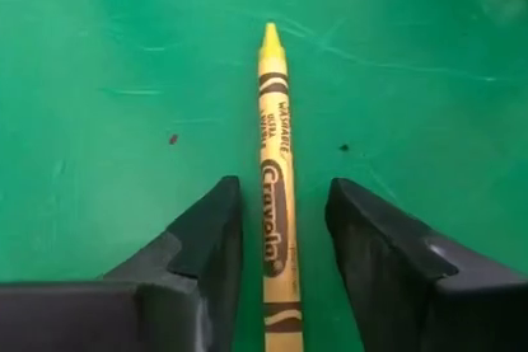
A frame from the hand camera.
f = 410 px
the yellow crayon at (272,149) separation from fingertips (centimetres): 1.5
